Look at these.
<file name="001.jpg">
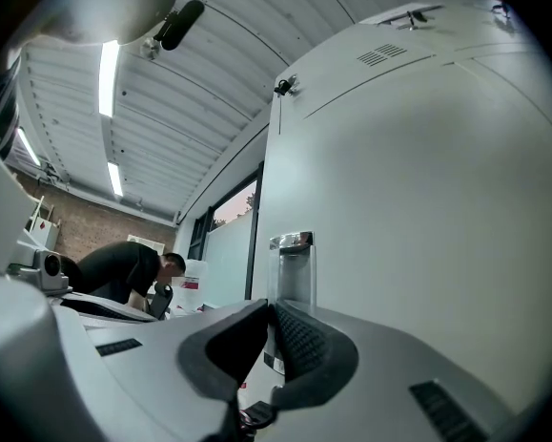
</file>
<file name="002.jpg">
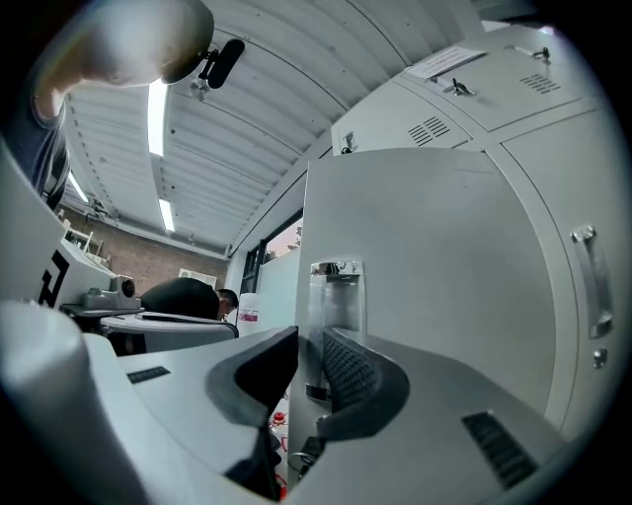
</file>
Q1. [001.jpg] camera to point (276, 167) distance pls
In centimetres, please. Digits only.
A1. 18.8

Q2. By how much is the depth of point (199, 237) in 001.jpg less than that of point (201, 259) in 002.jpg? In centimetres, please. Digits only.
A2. 62.6

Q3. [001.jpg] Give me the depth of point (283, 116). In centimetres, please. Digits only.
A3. 23.3

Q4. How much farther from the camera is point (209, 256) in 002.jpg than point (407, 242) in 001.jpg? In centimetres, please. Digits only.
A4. 369.5

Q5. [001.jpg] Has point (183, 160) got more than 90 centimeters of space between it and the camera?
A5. Yes.

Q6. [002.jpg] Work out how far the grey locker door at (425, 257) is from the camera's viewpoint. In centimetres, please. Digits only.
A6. 9.6

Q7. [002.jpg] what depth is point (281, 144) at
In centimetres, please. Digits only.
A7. 147.5

